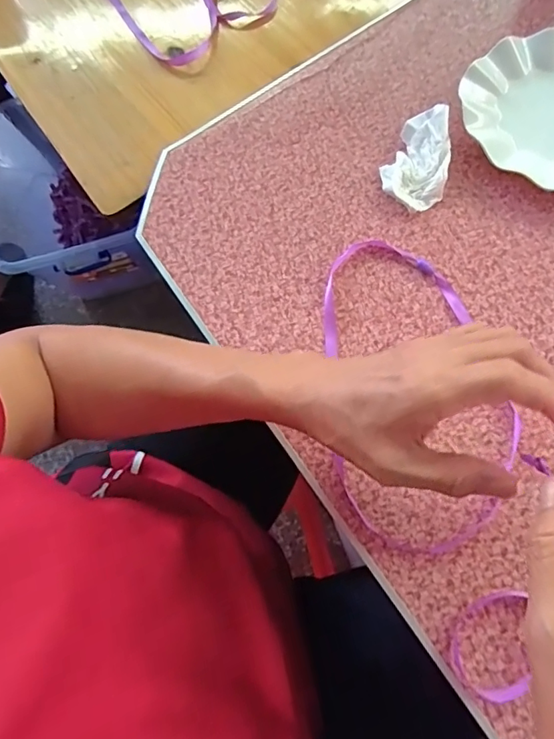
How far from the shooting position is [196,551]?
36.5 centimetres

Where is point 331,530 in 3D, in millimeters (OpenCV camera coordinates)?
(125, 310, 1077)

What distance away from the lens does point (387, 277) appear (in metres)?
0.401

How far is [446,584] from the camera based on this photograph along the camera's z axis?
34.8 cm

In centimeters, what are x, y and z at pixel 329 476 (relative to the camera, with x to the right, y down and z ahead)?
(4.2, 7.2, 37.7)

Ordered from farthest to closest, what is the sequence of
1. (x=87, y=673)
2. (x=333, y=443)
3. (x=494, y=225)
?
(x=494, y=225), (x=333, y=443), (x=87, y=673)

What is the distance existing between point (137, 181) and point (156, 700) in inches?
16.52

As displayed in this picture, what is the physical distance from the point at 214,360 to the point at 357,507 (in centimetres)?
14.6

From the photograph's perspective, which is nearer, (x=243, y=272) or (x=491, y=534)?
(x=491, y=534)

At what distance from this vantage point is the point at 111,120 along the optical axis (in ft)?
1.786

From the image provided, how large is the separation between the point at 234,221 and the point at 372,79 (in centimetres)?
20.7

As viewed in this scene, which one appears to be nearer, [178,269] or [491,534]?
[491,534]

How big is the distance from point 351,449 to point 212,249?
0.242m

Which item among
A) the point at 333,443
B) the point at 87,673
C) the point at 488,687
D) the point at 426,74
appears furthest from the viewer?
the point at 426,74

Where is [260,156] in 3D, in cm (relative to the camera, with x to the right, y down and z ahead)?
(-1.5, -21.0, 45.0)

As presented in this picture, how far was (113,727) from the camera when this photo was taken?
25.0 cm

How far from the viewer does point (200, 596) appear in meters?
0.345

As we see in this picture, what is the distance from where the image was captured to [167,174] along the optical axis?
46.5 cm

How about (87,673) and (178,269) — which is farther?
(178,269)

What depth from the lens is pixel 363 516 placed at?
0.367 m

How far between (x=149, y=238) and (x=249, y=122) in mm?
153

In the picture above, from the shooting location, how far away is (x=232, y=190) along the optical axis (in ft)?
1.473

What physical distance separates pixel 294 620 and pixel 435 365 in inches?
12.67
